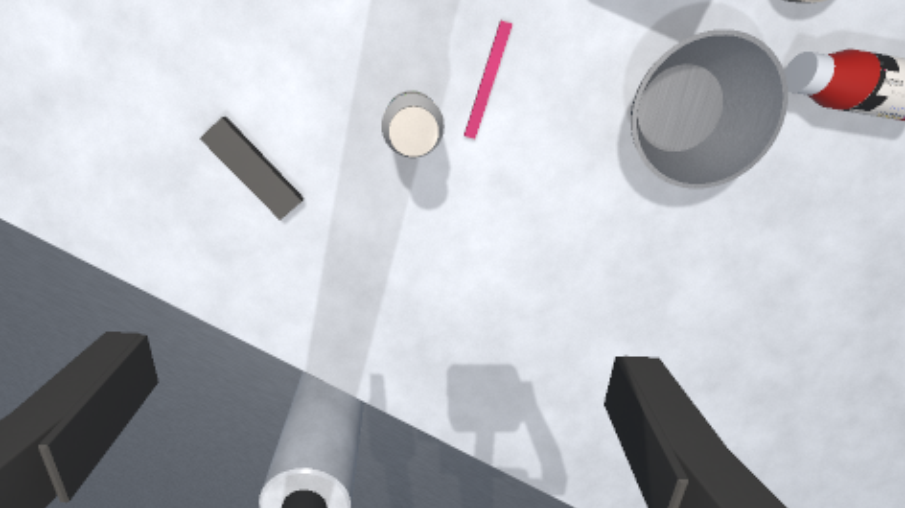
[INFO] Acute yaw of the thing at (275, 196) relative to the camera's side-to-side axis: 51 degrees
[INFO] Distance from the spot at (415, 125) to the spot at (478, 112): 10.5 centimetres
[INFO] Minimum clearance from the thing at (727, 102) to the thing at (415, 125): 13.9 centimetres
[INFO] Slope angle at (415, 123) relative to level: 0 degrees
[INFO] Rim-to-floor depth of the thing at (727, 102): 3.8 centimetres
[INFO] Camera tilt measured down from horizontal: 68 degrees
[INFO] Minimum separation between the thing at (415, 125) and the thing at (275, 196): 9.0 centimetres
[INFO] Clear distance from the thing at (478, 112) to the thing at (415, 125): 2.4 centimetres
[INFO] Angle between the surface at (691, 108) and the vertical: 90 degrees
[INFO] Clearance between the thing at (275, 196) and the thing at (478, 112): 14.2 centimetres
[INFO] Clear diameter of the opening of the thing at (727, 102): 10.7 centimetres
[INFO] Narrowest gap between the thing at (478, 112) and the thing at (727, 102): 10.1 centimetres
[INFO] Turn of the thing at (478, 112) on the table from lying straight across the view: 72 degrees
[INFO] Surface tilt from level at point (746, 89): 62 degrees
